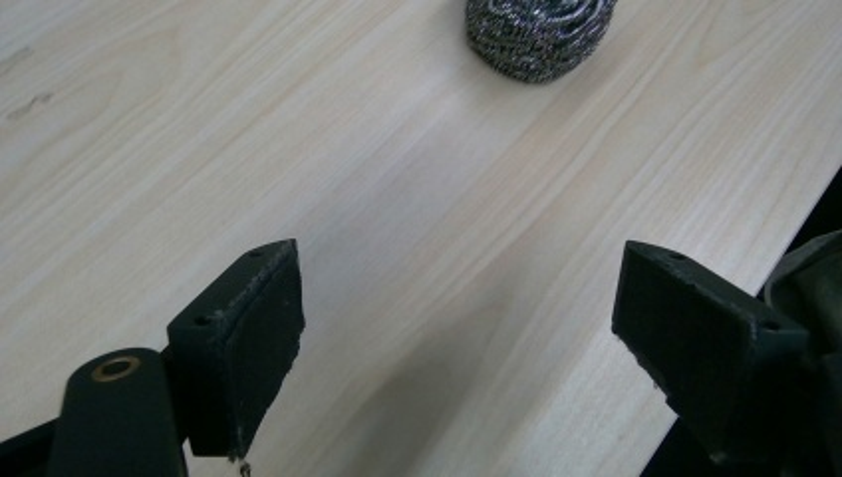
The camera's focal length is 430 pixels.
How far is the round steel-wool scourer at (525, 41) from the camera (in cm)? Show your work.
Physical size ≈ 5.1 cm
Edge pixels: (469, 41), (598, 41)
Size in pixels = 598 - 469 = 129 px
Depth = focal length * physical size / size in pixels = 430 * 5.1 / 129 = 17.0 cm
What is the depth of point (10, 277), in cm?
15.5
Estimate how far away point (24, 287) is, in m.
0.154
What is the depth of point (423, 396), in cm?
14.5
